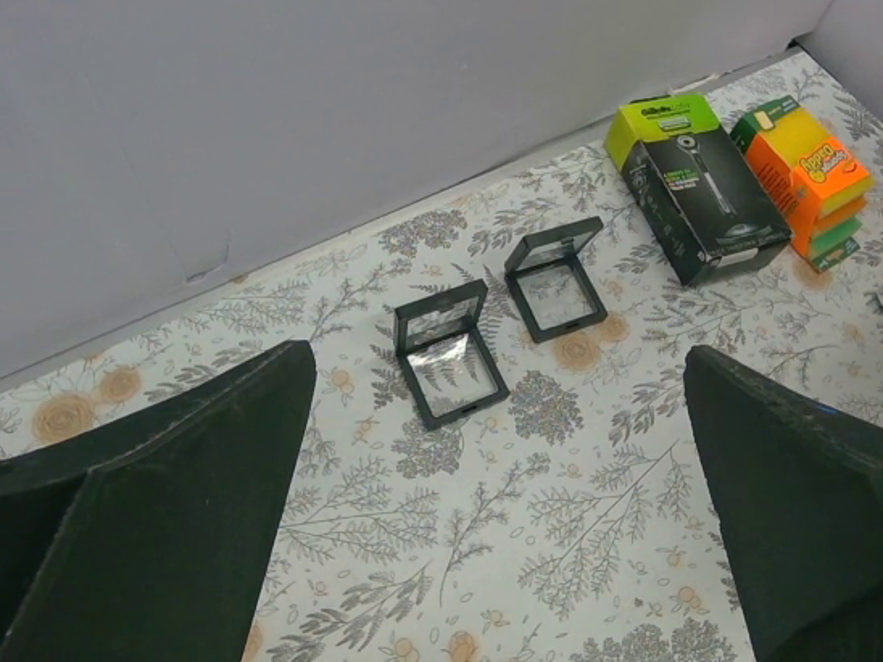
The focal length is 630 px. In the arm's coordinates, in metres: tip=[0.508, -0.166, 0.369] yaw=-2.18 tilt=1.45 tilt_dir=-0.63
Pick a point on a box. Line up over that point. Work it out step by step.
Box: at (711, 215)
Where the gripper would land: (427, 561)
Gap right in the image ≈ 0.198 m
Gap up in the image ≈ 0.243 m
Image right, in the arm's axes = (cos(yaw), sin(yaw)) = (cos(-2.18), sin(-2.18)) = (-0.572, -0.820)
Image up, in the arm's axes = (-sin(yaw), cos(yaw)) = (0.820, -0.572)
Move = gap right × image right + gap up × image up = 0.198 × (-0.572, -0.820) + 0.243 × (0.820, -0.572) = (0.086, -0.301) m
Goal = tip + move = (0.508, -0.166) + (0.086, -0.301) = (0.594, -0.467) m
Distance to move = √(0.086² + (-0.301)²) = 0.313 m
Lined up to begin with (within 0.02 m)? 0.313 ≥ 0.02, so no
